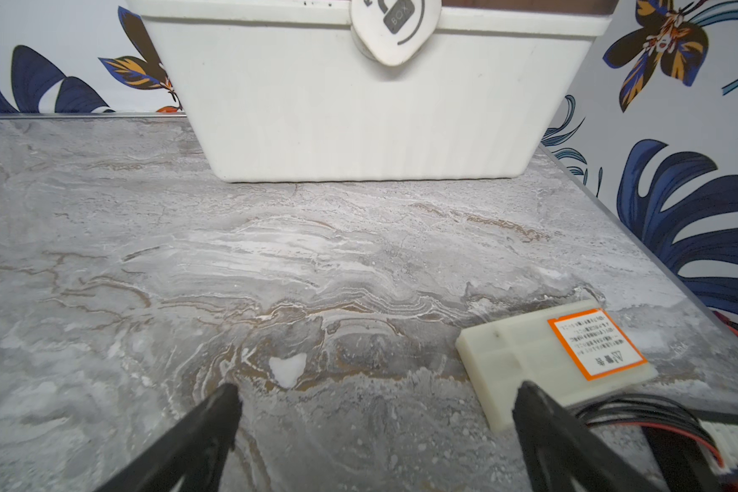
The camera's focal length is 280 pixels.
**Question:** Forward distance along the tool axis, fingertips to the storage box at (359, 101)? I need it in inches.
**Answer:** For the fingertips to be even with the storage box at (359, 101), the arm must advance 7.0 in.

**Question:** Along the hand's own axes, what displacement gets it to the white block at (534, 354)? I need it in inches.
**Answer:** Using the gripper's own axes, the move from the fingertips to the white block at (534, 354) is 3.4 in right, 1.5 in down and 2.2 in forward.

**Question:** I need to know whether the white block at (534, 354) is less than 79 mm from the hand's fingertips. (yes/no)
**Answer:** No

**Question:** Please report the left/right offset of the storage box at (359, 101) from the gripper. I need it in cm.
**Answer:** The lateral shift required before the jaws line up with the storage box at (359, 101) is 1.8 cm left.

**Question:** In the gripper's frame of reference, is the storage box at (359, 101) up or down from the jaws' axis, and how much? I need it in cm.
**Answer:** The gripper's vertical error to the storage box at (359, 101), expressed in its own frame, is 7.8 cm up.

